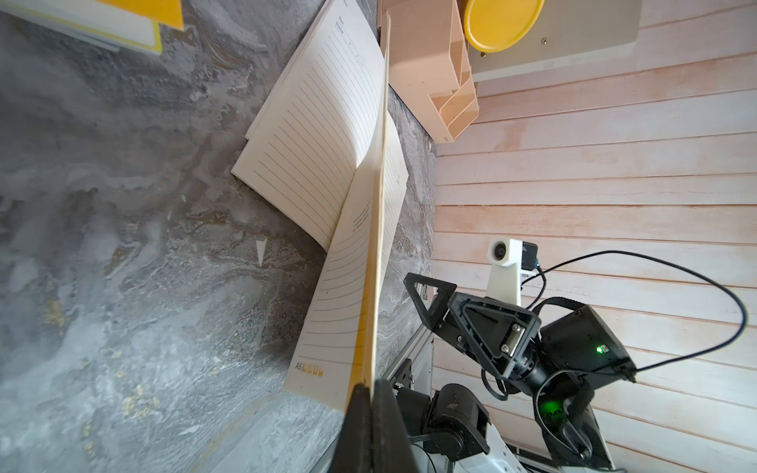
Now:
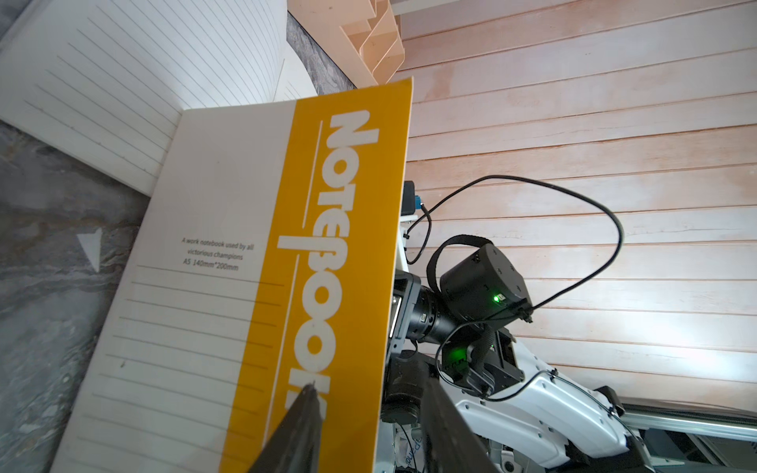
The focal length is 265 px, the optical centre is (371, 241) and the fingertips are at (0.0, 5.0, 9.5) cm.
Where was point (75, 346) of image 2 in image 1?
[243, 313]
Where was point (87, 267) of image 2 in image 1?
[257, 262]
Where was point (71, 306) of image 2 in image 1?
[246, 287]
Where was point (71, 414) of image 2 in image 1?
[235, 358]
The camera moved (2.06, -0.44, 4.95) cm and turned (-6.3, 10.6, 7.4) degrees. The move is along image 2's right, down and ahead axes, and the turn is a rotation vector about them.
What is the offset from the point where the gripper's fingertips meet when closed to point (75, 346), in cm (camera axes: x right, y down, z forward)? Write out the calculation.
In image 1: (243, 313)
Lens distortion: small
With the camera's turn undone = (243, 313) rotated by (6.3, -10.6, -7.4) degrees = (191, 309)
Parallax in x = 191 - 75 = 116 px
Pixels from centre = 191 - 371 = -180 px
Depth = (focal length * move right - pixels from centre * move ahead) / parallax = (265 * 2.06 - (-180) * 4.95) / 116 = (545.9 - (-891)) / 116 = 1436.9 / 116 = 12.4 cm
Right of the camera ~ -13.9 cm
Down from the camera ~ 4.6 cm
From the fingertips = (right, down, depth) - fingertips = (-13.9, 4.6, 12.4) - (0.0, 5.0, 9.5) = (-13.9, -0.4, 2.9) cm
Between the fingers? no
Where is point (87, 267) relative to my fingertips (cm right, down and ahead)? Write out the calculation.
In image 1: (257, 262)
Lens distortion: small
With the camera's turn undone = (257, 262) rotated by (6.3, -10.6, -7.4) degrees = (196, 253)
Parallax in x = 196 - 87 = 109 px
Pixels from centre = 196 - 371 = -175 px
Depth = (focal length * move right - pixels from centre * move ahead) / parallax = (265 * 2.06 - (-175) * 4.95) / 109 = (545.9 - (-866.25)) / 109 = 1412.15 / 109 = 13.0 cm
Right of the camera ~ -14.0 cm
Down from the camera ~ 1.1 cm
From the fingertips = (right, down, depth) - fingertips = (-14.0, 1.1, 13.0) - (0.0, 5.0, 9.5) = (-14.0, -3.9, 3.5) cm
Between the fingers? no
